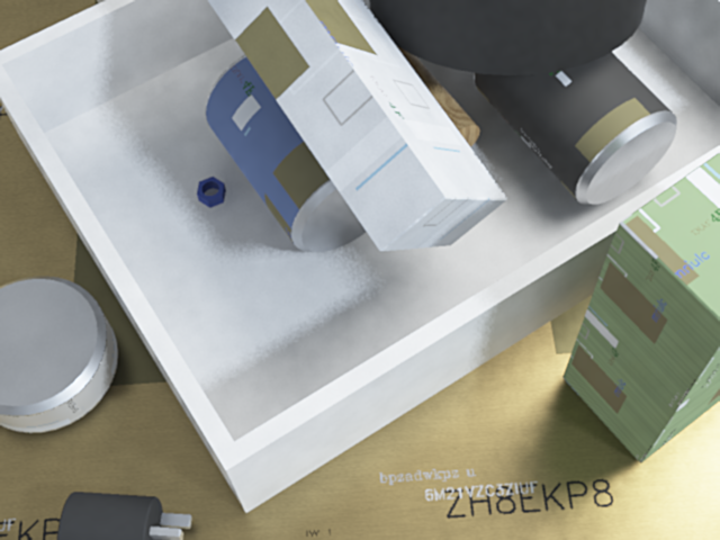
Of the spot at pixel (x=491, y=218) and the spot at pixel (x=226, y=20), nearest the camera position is the spot at pixel (x=226, y=20).
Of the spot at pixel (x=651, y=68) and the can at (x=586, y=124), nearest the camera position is the can at (x=586, y=124).
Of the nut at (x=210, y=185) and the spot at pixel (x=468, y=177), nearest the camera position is the spot at pixel (x=468, y=177).
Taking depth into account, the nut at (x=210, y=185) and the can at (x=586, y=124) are 233 millimeters apart.
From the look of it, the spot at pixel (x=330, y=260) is 627 millimeters from the camera.
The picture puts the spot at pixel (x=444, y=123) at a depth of 561 millimeters.
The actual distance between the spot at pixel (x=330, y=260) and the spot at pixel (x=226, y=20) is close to 163 millimeters.
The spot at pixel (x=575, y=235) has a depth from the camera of 547 millimeters.
